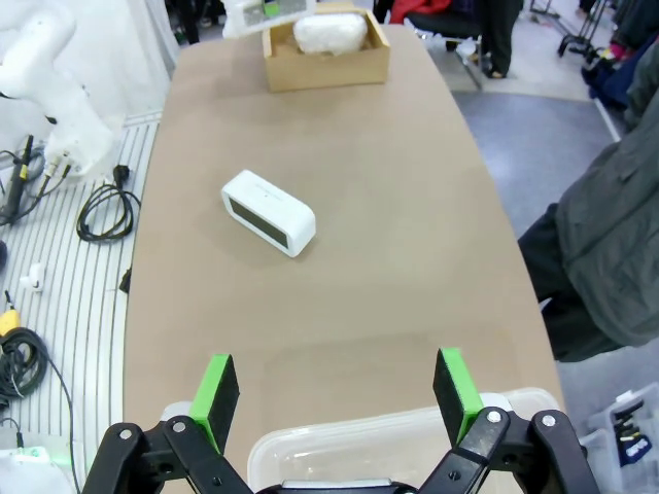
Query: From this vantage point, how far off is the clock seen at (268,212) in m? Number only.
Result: 0.482
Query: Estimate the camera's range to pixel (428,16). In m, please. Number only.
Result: 1.752
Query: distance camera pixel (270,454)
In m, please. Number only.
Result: 0.327
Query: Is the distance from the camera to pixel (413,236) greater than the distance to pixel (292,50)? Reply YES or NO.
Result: NO.
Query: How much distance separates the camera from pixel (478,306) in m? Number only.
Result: 0.494
